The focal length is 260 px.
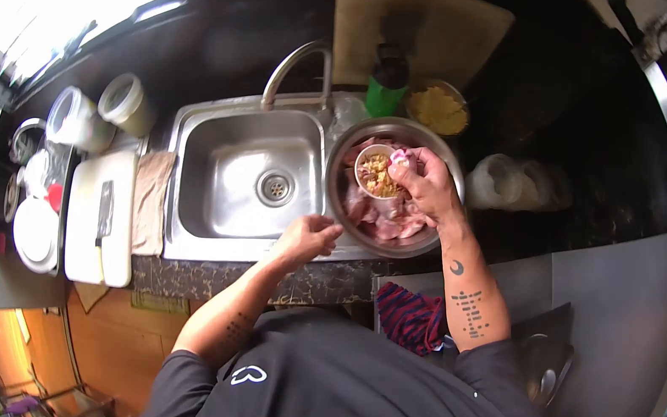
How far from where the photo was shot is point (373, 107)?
0.538 meters

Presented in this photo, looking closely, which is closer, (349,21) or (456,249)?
(456,249)

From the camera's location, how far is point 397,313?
488 millimetres

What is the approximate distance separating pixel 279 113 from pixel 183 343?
1.883 feet

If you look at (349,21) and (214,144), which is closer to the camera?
(349,21)

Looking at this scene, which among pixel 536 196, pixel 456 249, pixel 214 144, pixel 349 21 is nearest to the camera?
pixel 456 249

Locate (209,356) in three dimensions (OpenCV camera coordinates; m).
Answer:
(-0.170, 0.205, 0.288)

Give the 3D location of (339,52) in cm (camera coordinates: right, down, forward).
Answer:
(1.5, -36.0, 52.3)

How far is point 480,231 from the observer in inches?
22.58

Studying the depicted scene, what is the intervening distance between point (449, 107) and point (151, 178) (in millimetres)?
828

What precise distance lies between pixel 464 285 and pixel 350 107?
1.384 feet

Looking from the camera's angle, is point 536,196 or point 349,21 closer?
point 349,21

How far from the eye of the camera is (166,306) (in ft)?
4.178

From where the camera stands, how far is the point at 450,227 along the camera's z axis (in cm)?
31.9

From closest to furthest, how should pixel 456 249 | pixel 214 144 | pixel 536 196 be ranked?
pixel 456 249, pixel 536 196, pixel 214 144

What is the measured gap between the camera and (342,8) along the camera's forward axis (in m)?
0.404

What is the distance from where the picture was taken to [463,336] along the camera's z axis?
0.323 meters

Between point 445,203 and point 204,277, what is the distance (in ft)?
1.763

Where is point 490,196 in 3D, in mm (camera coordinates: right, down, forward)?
(344, -25, 496)

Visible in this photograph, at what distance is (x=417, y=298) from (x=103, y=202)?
2.846ft

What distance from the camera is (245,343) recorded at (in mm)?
338

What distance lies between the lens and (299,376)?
0.758ft

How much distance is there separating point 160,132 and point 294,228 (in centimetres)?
54.3
